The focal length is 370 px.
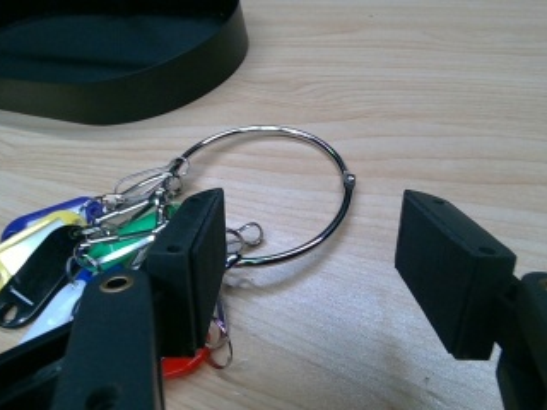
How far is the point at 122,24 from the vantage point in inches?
12.88

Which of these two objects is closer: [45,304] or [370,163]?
[45,304]

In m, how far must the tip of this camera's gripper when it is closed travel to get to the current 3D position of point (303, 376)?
0.047

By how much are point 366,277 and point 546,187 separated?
86mm

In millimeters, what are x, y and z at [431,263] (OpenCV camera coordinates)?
(36, 14, 84)

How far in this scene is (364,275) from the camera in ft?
0.449

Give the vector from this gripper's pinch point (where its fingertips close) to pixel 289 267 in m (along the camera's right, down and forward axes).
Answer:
(-0.005, 0.016, 0.032)

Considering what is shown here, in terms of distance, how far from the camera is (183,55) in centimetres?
20.9

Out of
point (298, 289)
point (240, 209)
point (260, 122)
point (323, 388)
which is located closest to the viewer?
point (323, 388)

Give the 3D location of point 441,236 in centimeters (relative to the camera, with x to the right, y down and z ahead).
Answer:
(3.7, 0.7, 8.0)

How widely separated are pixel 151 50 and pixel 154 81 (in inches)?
3.74

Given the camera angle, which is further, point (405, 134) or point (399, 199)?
point (405, 134)

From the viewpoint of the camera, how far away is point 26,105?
0.242m

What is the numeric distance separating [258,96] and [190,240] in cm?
16.3

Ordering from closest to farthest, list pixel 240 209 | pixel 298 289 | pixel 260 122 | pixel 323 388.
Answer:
pixel 323 388, pixel 298 289, pixel 240 209, pixel 260 122

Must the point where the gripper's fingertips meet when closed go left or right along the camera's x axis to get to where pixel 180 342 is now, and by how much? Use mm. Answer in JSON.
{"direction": "left", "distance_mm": 31}

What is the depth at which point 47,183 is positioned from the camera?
0.202 meters

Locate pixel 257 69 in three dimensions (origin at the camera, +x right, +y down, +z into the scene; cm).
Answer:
(-1.1, -9.0, 24.6)

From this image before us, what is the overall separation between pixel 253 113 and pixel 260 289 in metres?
0.113

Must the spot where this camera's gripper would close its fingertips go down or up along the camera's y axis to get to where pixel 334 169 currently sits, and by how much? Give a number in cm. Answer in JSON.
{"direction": "up", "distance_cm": 2.5}

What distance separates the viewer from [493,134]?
17.3 cm

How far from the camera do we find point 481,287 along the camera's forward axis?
70 mm

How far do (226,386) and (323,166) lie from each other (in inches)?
4.08

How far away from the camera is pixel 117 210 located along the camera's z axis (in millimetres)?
168

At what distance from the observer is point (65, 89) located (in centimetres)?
21.2

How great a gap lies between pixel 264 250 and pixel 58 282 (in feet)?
0.273

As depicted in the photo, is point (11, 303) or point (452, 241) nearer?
point (452, 241)
